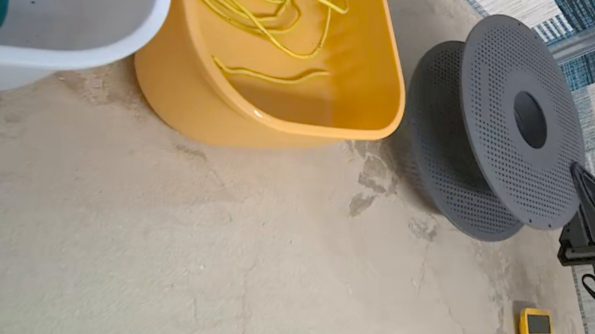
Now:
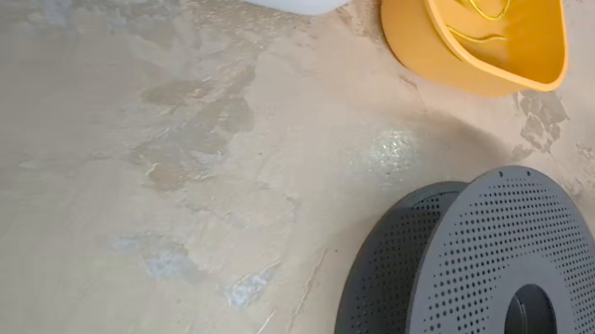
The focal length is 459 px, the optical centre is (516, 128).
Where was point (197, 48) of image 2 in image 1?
out of view
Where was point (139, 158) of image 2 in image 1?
out of view
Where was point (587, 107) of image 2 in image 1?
hidden
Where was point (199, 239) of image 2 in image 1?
out of view
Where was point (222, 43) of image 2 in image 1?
out of view
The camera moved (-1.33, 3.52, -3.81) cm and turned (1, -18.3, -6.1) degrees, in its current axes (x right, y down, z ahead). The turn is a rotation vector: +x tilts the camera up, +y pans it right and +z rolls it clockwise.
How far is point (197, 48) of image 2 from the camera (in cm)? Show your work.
Match in image 1: out of view, so can't triangulate
Estimated depth ≈ 23.5 cm
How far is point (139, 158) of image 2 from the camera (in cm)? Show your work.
Match in image 1: out of view, so can't triangulate
Estimated depth ≈ 20.7 cm
